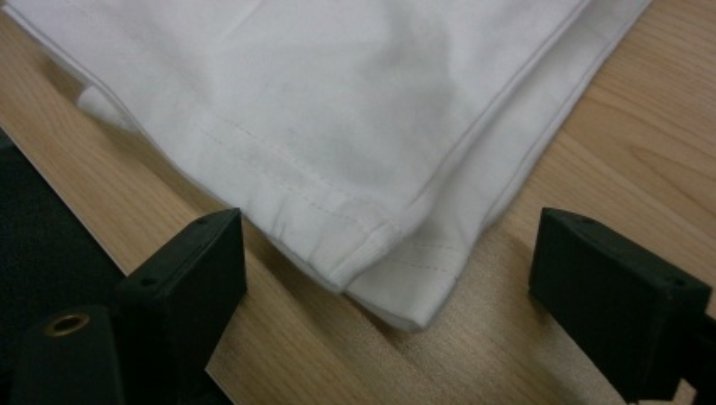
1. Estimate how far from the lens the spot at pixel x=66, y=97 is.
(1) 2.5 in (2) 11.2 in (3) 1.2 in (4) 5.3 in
(4) 5.3 in
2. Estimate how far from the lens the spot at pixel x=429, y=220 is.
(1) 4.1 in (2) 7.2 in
(1) 4.1 in
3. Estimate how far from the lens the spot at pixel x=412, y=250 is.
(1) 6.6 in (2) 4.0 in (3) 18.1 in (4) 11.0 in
(2) 4.0 in
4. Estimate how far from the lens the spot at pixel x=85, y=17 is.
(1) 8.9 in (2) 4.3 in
(2) 4.3 in
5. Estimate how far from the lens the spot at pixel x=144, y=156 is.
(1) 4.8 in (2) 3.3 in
(1) 4.8 in
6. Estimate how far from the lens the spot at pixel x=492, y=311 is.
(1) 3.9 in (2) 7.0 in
(1) 3.9 in
